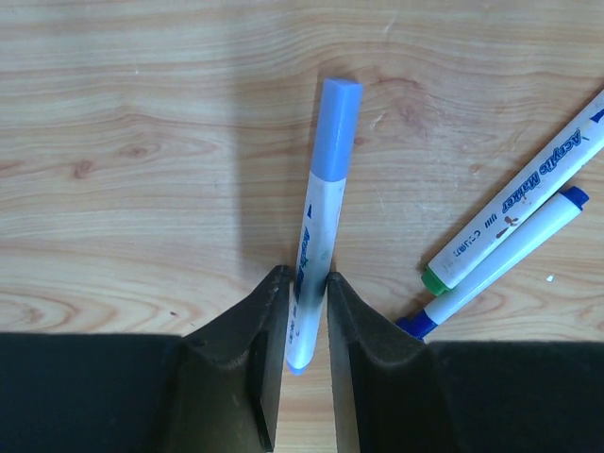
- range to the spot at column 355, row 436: 0.07 m
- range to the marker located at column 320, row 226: 0.13 m
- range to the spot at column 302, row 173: 0.13 m
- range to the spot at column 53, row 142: 0.13 m
